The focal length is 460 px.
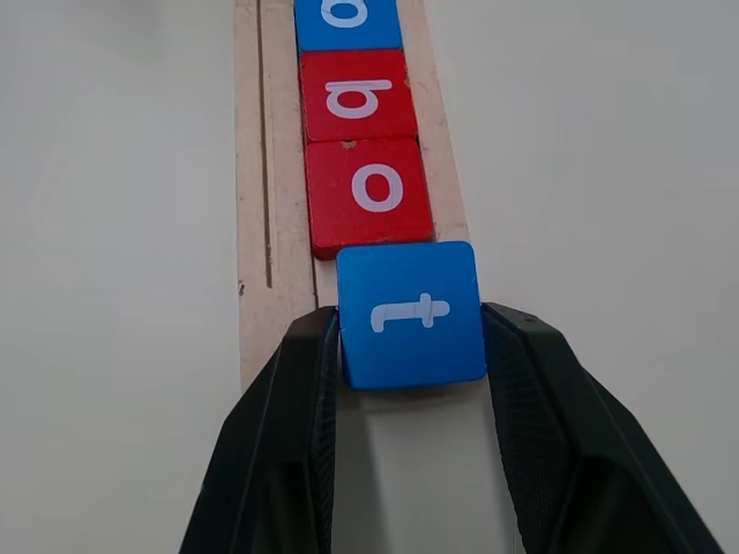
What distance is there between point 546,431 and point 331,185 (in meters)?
0.078

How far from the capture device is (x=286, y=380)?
70 mm

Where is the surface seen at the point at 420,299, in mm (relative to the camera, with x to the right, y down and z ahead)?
(12, 5, 96)

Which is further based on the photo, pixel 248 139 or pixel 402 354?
pixel 248 139

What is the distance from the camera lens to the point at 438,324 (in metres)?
0.095

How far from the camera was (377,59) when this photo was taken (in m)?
0.134

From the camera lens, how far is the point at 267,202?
12.7cm

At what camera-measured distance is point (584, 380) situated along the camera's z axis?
68 mm

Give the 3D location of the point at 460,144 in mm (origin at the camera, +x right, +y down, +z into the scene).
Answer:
(30, -40, 140)

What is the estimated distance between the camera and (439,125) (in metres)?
0.140

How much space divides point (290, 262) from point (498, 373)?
60mm

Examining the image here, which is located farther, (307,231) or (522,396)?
(307,231)

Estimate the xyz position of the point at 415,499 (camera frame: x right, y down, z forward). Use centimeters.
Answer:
(1.2, 5.3, 10.7)

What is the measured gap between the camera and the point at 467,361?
0.093m

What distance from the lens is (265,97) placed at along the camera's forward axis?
139mm

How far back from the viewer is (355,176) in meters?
0.120

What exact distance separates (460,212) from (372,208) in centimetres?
2.9

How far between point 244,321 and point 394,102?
0.074m

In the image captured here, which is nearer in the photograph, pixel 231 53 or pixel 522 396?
pixel 522 396

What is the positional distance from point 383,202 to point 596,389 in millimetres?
69
